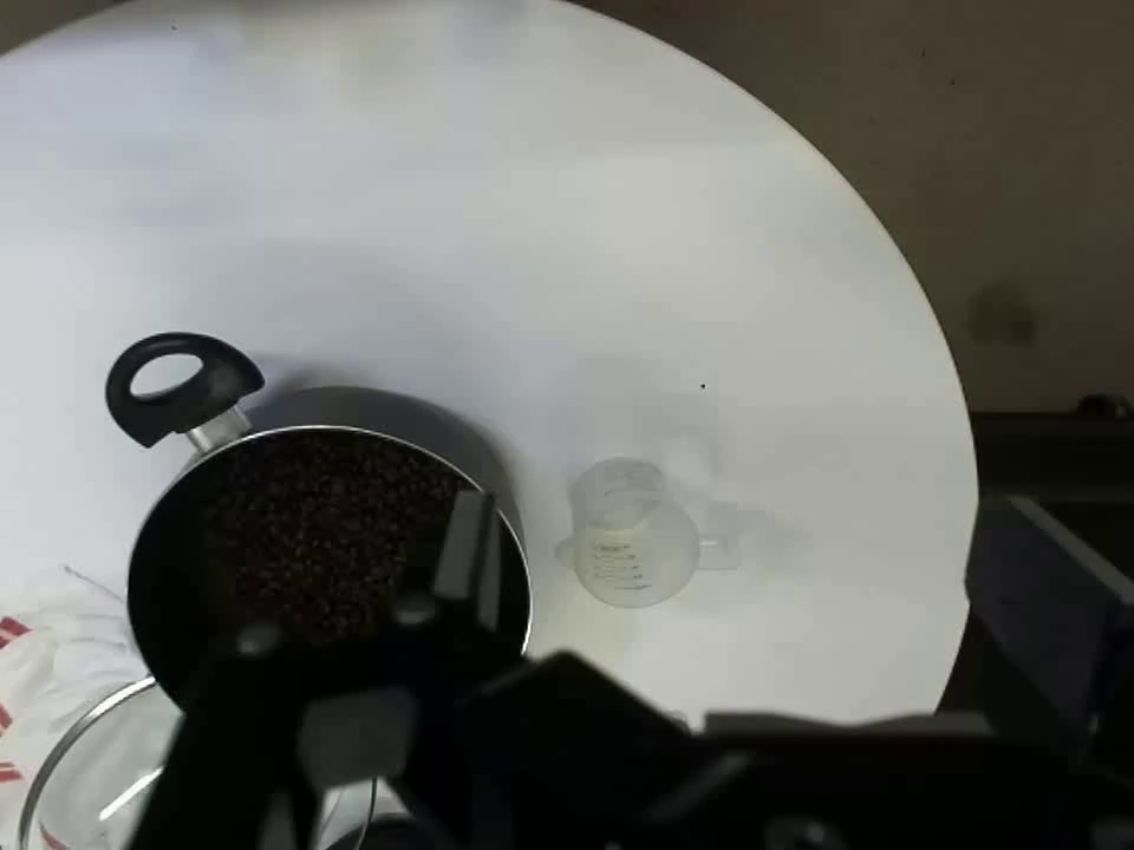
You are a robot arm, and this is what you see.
Which side edge of the image, right or left, would the black pot @ <181, 606> reach if pushed sideways along the longest route out? Right
Would the horizontal pixel coordinate of the centre be larger than that of the handle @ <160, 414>? Yes
